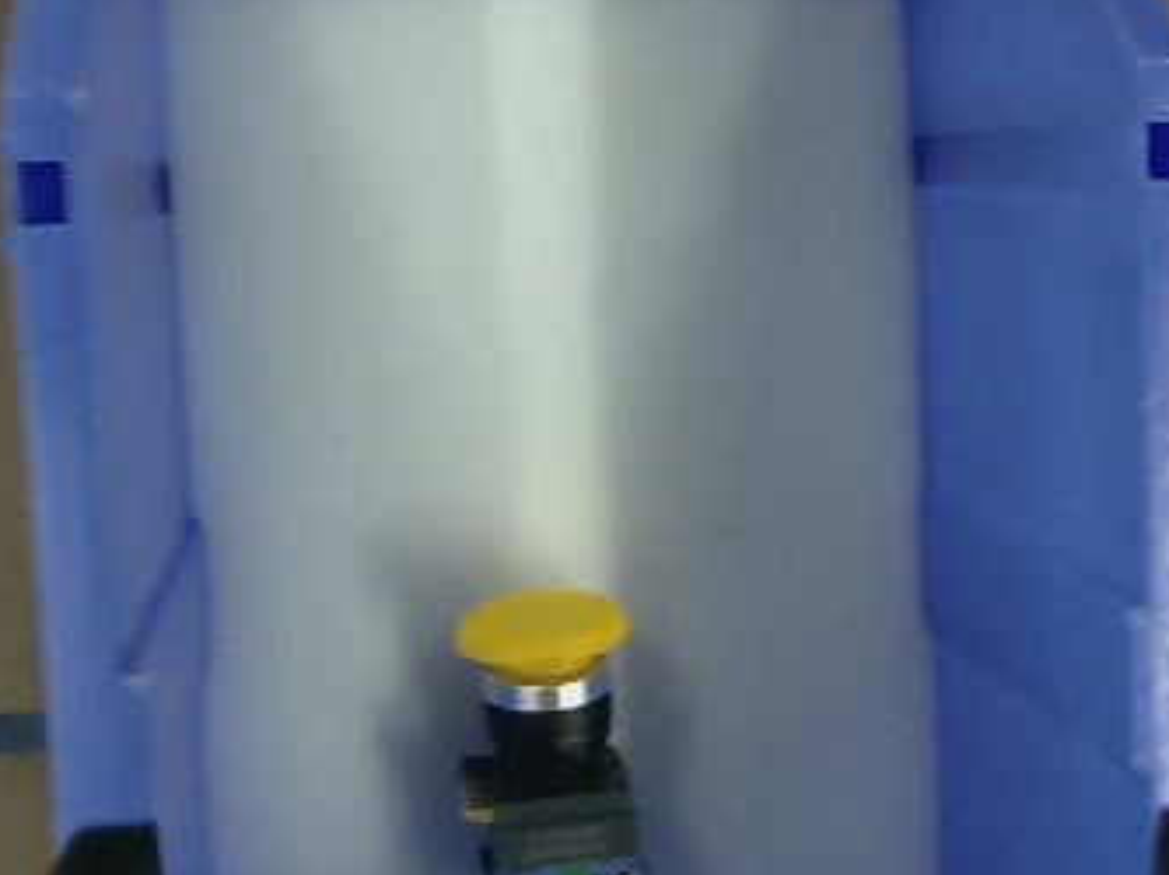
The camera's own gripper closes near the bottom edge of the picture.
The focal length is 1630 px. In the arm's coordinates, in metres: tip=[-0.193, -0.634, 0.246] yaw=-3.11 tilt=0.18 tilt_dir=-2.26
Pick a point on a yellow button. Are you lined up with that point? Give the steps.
Yellow button: pixel (547, 635)
Where the gripper would land: (467, 538)
Error right in the picture ≈ 0.015 m
Error up in the picture ≈ -0.017 m
Picture right, in the arm's axes = (cos(yaw), sin(yaw)) = (cos(-3.11), sin(-3.11)) = (-1.000, -0.032)
Picture up, in the arm's axes = (-sin(yaw), cos(yaw)) = (0.032, -1.000)
Move = error right · picture right + error up · picture up = 0.015 · (-1.000, -0.032) + (-0.017) · (0.032, -1.000) = (-0.016, 0.017) m
Goal = tip + move = (-0.193, -0.634) + (-0.016, 0.017) = (-0.209, -0.617) m
Length of the move = √((-0.016)² + 0.017²) = 0.023 m
Lined up (within 0.02 m)? 0.023 ≥ 0.02, so no
